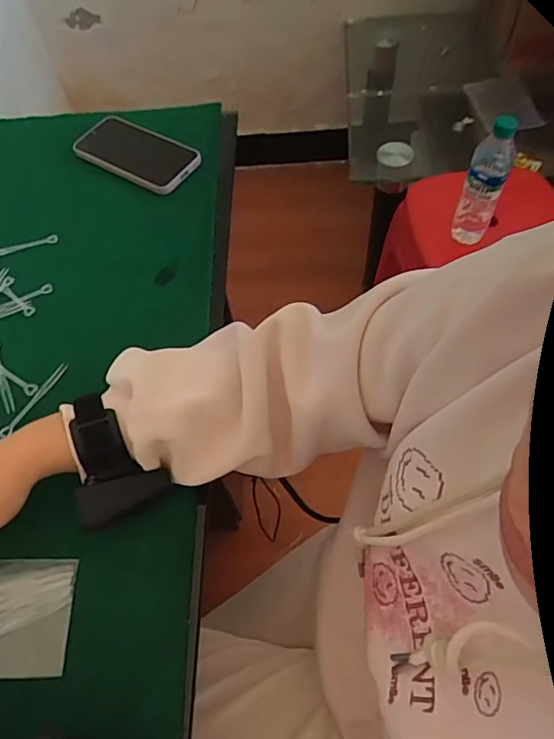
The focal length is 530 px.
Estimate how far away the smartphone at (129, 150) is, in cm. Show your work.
Edges: (86, 131), (188, 177)
Actual size across the line of sight ≈ 14.1 cm
Size in the image = sqrt((188 - 86)^2 + (177 - 131)^2) = 112 px
Distance = focal length * actual size / size in the image = 530 * 14.1 / 112 = 66.7 cm
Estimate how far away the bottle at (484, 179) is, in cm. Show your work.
Edges: (510, 115), (460, 244)
Actual size across the line of sight ≈ 22.9 cm
Size in the image = sqrt((510 - 460)^2 + (244 - 115)^2) = 138 px
Distance = focal length * actual size / size in the image = 530 * 22.9 / 138 = 87.9 cm
